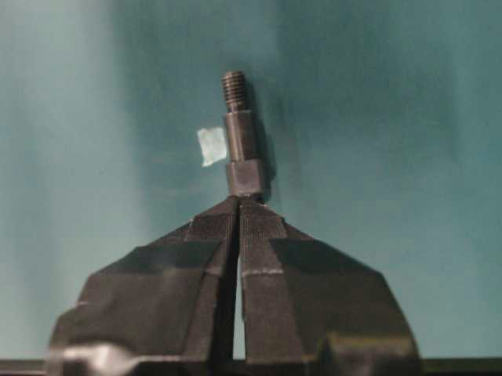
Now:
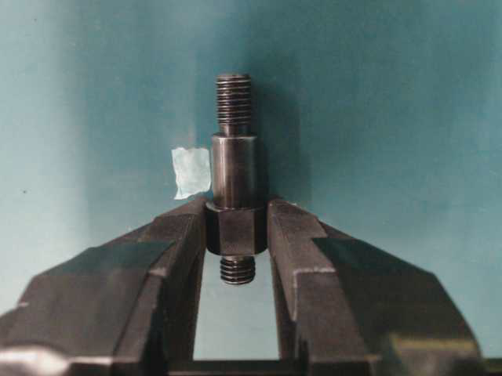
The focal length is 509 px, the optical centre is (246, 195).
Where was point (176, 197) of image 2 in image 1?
[203, 165]
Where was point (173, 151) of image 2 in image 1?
[198, 132]
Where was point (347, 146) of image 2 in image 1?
[318, 114]
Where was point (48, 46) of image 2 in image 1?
[111, 70]
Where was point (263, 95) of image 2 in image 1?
[255, 85]
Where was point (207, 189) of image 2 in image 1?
[224, 156]
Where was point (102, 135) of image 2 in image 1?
[149, 126]
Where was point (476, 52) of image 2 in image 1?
[398, 37]
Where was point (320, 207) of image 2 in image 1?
[306, 161]
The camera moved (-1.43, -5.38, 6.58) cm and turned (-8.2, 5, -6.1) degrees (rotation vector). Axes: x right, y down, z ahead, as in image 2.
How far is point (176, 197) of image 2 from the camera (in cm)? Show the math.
In image 1: (203, 165)
Lens distortion: small
With the camera's turn undone = (203, 165) rotated by (8.2, -5, 6.1) degrees = (164, 83)
Disparity in y = 83 - 197 = -114 px
Pixels from centre = 83 - 195 = -112 px
Depth = (focal length × move down - pixels from centre × move ahead) / disparity = (509 × (-5.38) - (-112) × 6.58) / (-114) = (-2738.42 - (-736.96)) / (-114) = -2001.46 / (-114) = 17.6 cm
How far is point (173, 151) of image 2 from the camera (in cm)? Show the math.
In image 1: (198, 132)
Lens distortion: small
With the camera's turn undone = (198, 132) rotated by (8.2, -5, 6.1) degrees = (162, 48)
Disparity in y = 48 - 151 = -103 px
Pixels from centre = 48 - 195 = -147 px
Depth = (focal length × move down - pixels from centre × move ahead) / disparity = (509 × (-5.38) - (-147) × 6.58) / (-103) = (-2738.42 - (-967.26)) / (-103) = -1771.16 / (-103) = 17.2 cm
